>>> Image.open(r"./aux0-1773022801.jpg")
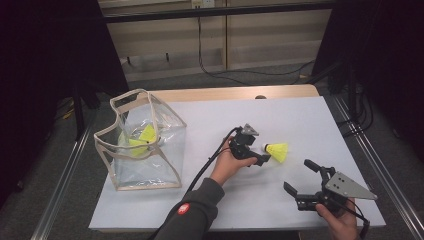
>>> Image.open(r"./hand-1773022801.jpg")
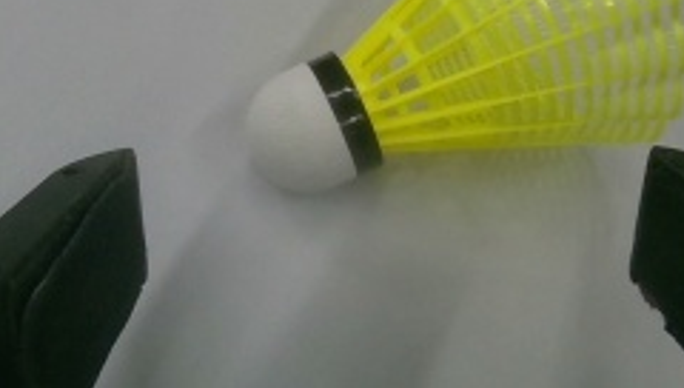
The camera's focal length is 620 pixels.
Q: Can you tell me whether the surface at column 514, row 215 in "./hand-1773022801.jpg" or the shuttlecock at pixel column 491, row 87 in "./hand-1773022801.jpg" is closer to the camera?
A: The shuttlecock at pixel column 491, row 87 in "./hand-1773022801.jpg"
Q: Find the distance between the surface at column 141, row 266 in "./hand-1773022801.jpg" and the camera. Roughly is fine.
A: 96 mm
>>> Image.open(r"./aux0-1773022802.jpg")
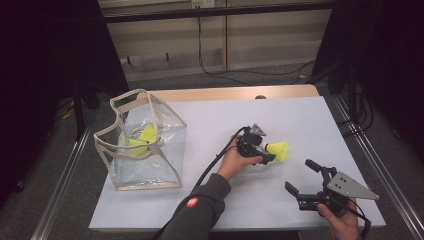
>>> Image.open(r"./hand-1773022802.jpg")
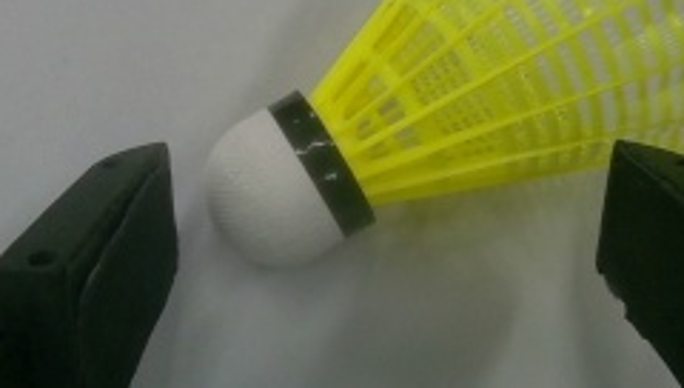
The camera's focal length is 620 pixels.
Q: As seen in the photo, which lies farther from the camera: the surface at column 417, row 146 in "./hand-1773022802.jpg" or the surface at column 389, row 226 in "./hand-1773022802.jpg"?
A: The surface at column 389, row 226 in "./hand-1773022802.jpg"
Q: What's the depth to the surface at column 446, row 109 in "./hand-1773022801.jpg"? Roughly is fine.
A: 122 mm
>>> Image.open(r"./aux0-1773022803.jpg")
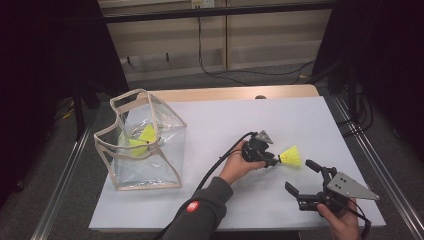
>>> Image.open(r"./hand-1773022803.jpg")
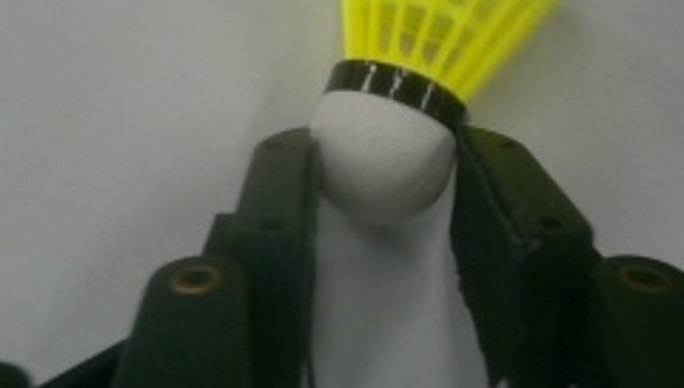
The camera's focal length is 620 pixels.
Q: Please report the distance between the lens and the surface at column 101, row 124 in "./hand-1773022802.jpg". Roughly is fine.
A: 124 mm
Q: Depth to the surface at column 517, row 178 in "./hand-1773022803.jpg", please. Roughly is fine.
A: 84 mm
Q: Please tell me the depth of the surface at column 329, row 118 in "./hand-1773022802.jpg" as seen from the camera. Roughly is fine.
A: 100 mm
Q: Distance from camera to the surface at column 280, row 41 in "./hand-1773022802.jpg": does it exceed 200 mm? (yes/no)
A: No
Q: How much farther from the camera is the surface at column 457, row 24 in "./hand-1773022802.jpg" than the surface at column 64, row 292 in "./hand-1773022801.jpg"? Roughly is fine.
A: 26 mm
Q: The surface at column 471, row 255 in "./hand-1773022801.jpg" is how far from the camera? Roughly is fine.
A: 140 mm
